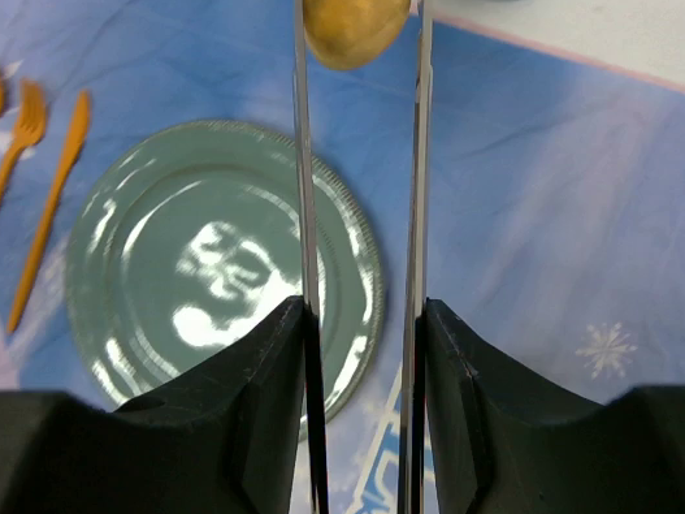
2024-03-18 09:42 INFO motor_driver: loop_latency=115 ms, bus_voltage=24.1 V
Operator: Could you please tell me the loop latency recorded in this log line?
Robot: The loop latency recorded is 115 ms.
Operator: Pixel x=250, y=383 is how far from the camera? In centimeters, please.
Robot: 8.5 centimetres
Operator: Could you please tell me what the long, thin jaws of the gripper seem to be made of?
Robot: Shiny metal
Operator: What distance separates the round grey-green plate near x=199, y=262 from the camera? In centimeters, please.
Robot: 34.9 centimetres
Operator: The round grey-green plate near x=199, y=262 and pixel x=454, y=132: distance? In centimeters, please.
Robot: 18.7 centimetres
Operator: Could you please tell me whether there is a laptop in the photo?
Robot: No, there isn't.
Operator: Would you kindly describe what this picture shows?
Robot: A gripper with two long jaws is above a blue patterned cloth, with a round grey-green plate, orange cutlery and a rounded yellowish-orange object in view.
